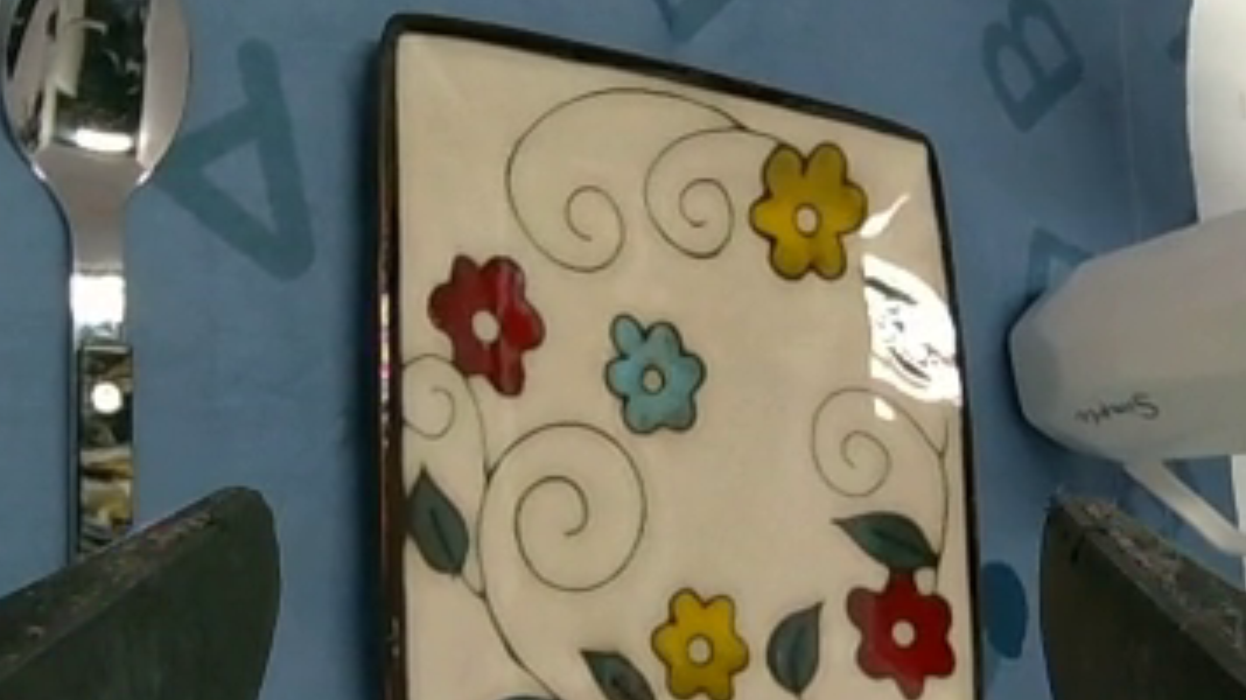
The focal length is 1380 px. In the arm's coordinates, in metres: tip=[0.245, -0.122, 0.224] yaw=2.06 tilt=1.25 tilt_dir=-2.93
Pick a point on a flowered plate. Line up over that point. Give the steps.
Flowered plate: pixel (659, 218)
Where the gripper would land: (90, 628)
Gap right in the picture ≈ 0.146 m
Gap up in the picture ≈ 0.130 m
Picture right, in the arm's axes = (cos(yaw), sin(yaw)) = (cos(2.06), sin(2.06)) = (-0.470, 0.883)
Picture up, in the arm's axes = (-sin(yaw), cos(yaw)) = (-0.883, -0.470)
Move = gap right · picture right + gap up · picture up = 0.146 · (-0.470, 0.883) + 0.130 · (-0.883, -0.470) = (-0.183, 0.068) m
Target = tip + move = (0.245, -0.122) + (-0.183, 0.068) = (0.062, -0.054) m
Length of the move = √((-0.183)² + 0.068²) = 0.195 m
Lined up already (within 0.02 m)? 0.195 ≥ 0.02, so no
